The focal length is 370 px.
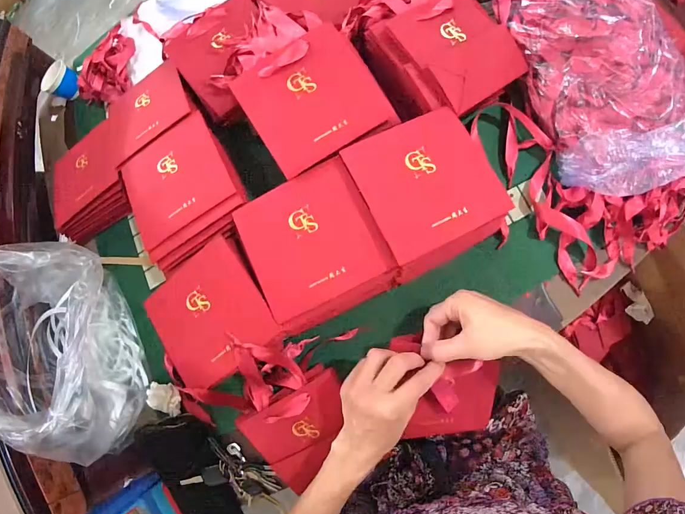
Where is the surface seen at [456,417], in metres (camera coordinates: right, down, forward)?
(0.141, 0.197, 0.411)

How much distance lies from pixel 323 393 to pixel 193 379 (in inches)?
5.97

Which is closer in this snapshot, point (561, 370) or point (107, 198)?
point (561, 370)

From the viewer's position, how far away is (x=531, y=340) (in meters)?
0.31

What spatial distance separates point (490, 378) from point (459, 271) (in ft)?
0.45

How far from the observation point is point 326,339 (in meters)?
0.45

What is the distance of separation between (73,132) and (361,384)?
0.74 meters

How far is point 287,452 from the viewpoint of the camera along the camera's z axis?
41.5 centimetres

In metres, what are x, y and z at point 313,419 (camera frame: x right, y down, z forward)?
(-0.035, 0.192, 0.410)

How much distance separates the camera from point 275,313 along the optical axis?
15.35 inches

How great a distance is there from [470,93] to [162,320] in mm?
460

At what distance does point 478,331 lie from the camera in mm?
331

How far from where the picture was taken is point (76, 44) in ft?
4.65

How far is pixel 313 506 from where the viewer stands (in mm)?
324

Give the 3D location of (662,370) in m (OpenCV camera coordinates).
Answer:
(0.813, 0.277, 0.640)

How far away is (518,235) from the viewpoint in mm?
433

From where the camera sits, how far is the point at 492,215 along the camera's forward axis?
0.37m

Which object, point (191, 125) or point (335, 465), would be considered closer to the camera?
point (335, 465)

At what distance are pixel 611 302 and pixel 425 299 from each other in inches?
22.47

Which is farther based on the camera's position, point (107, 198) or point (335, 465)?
point (107, 198)

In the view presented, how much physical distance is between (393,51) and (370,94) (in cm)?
6.8
